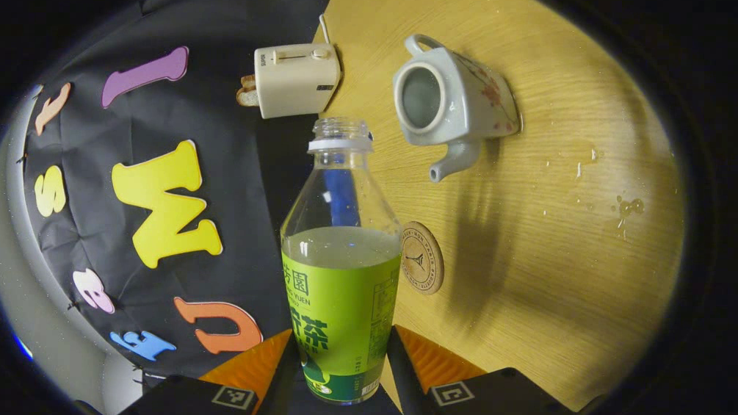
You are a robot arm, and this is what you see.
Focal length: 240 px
Distance of the point at (192, 217) from the lens? (in inches)
19.1 inches
How far is the coaster near (421, 256) from where the picture was taken? (in inches)
11.1 inches
Depth estimate for the white toaster near (296, 79), please. (in inches)
13.0 inches
Verify: the point at (193, 196) has smaller depth from the camera than the point at (471, 268).
No
Camera distance of the point at (262, 114)? (in inches)
17.4 inches
How far back is the point at (221, 114) relative to the point at (310, 264), as seen by the camera? (in inches)
14.4 inches
For this image, determine the depth of the point at (216, 136). (in inches)
18.3 inches
